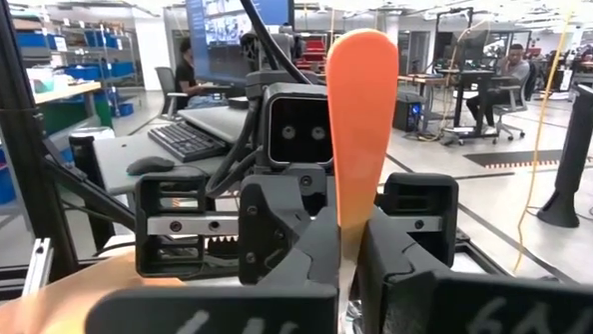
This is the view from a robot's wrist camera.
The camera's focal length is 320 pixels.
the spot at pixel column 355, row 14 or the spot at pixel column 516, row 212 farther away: the spot at pixel column 355, row 14
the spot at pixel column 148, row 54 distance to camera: 4.78 m
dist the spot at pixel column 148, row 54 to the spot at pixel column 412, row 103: 4.04 m
